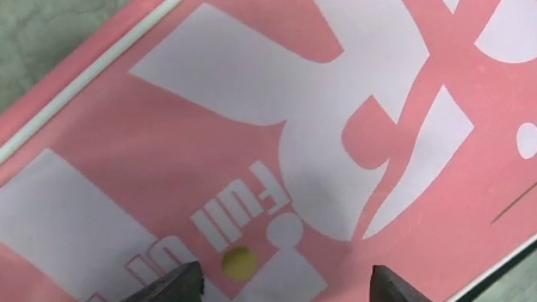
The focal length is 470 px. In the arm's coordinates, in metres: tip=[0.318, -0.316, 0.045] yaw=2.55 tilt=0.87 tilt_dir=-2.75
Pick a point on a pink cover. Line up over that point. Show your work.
Pink cover: at (400, 98)
Where the gripper would land: (248, 256)
Error right in the picture ≈ 0.058 m
Error up in the picture ≈ 0.057 m
Picture right, in the arm's axes = (cos(yaw), sin(yaw)) = (cos(2.55), sin(2.55)) = (-0.830, 0.558)
Picture up, in the arm's axes = (-sin(yaw), cos(yaw)) = (-0.558, -0.830)
Move = error right · picture right + error up · picture up = 0.058 · (-0.830, 0.558) + 0.057 · (-0.558, -0.830) = (-0.080, -0.015) m
Target = tip + move = (0.318, -0.316) + (-0.080, -0.015) = (0.238, -0.331) m
Length of the move = √((-0.080)² + (-0.015)²) = 0.081 m
Lined up before the move (within 0.02 m)? 0.081 ≥ 0.02, so no
